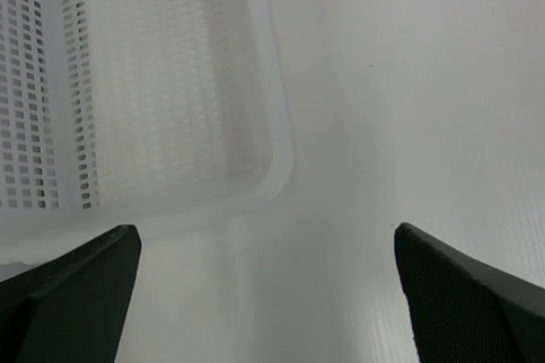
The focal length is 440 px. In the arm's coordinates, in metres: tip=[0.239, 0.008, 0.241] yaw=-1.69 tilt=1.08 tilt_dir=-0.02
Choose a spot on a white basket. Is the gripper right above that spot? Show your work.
White basket: pixel (112, 93)
Going straight down, the gripper lands at: (317, 254)
Offset right in the picture ≈ -0.194 m
Offset up in the picture ≈ 0.157 m
Picture right, in the arm's axes = (cos(yaw), sin(yaw)) = (cos(-1.69), sin(-1.69)) = (-0.119, -0.993)
Picture up, in the arm's axes = (-sin(yaw), cos(yaw)) = (0.993, -0.119)
Move = offset right × picture right + offset up × picture up = -0.194 × (-0.119, -0.993) + 0.157 × (0.993, -0.119) = (0.179, 0.174) m
Goal = tip + move = (0.239, 0.008) + (0.179, 0.174) = (0.418, 0.182) m
Length of the move = √(0.179² + 0.174²) = 0.250 m
Lined up (within 0.02 m)? 0.250 ≥ 0.02, so no
